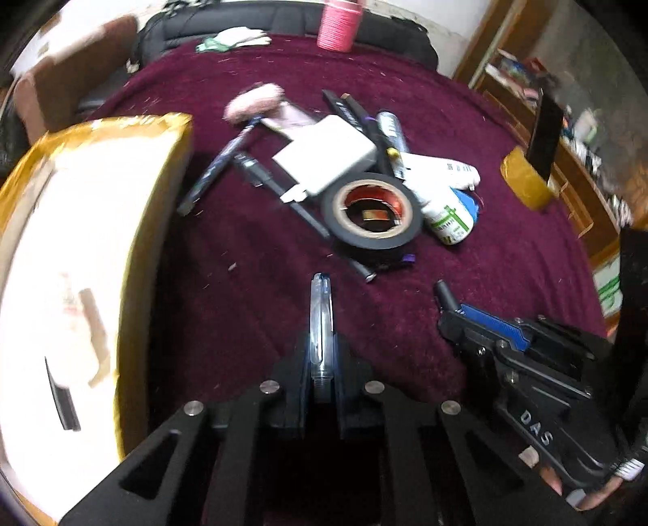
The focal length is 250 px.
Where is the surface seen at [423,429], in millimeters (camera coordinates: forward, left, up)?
(64, -33, -50)

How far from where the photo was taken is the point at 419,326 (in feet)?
0.488

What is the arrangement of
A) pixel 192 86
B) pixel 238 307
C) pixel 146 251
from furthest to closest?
1. pixel 192 86
2. pixel 238 307
3. pixel 146 251

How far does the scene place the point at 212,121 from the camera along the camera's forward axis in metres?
0.202

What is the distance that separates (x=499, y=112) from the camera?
49.7 cm

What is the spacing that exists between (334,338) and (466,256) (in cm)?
14.4

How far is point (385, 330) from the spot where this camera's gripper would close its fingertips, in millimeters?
40

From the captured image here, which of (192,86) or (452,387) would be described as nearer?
(452,387)

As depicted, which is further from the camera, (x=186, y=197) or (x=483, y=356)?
(x=186, y=197)

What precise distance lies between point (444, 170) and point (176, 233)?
9.58 inches

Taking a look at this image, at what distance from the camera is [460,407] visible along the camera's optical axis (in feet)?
0.211

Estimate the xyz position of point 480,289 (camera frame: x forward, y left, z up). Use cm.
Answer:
(17.5, -13.0, -1.3)

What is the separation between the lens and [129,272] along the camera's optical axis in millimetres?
83

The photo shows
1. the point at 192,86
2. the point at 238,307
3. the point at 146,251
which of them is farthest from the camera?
the point at 192,86

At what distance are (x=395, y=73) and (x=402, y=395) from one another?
589 mm

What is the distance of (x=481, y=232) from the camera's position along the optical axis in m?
0.208

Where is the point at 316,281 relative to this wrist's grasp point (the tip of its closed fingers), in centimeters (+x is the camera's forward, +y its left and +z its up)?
(0.8, 0.3, 3.0)

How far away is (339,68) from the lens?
0.338m

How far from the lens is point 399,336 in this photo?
143 mm

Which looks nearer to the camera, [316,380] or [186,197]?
[316,380]

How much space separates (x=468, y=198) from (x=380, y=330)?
0.157 m

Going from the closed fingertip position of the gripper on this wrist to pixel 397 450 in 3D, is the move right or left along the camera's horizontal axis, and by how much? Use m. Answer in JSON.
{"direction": "right", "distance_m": 0.020}

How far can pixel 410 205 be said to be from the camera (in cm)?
14.3

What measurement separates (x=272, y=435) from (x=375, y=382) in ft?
0.132

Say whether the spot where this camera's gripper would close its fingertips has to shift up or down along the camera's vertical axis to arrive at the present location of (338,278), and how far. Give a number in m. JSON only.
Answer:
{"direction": "up", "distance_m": 0.032}

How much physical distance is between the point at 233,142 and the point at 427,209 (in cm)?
15.9

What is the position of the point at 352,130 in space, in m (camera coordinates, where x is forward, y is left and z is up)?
(0.151, -0.021, 0.099)
